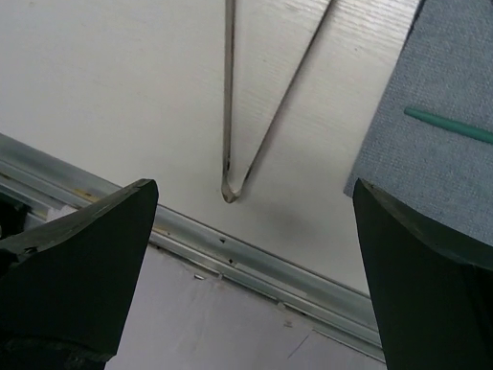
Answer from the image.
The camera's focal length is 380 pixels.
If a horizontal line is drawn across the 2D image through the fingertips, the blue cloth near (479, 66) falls above it.
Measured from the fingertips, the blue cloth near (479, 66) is 228 mm away.
